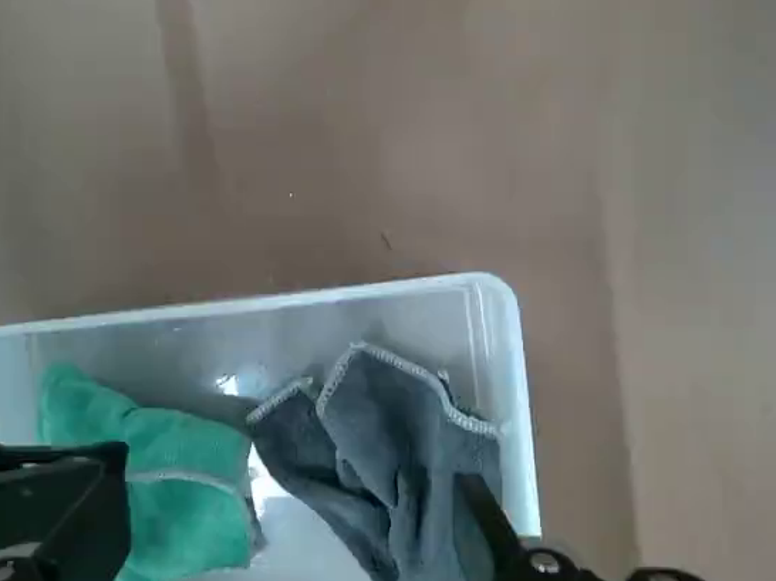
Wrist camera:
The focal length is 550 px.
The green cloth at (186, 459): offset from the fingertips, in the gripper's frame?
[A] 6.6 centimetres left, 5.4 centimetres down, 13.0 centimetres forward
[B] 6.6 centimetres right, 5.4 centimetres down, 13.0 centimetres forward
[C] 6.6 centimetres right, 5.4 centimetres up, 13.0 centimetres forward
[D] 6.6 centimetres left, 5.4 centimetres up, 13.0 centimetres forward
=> A
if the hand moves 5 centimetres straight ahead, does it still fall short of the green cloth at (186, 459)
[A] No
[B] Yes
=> B
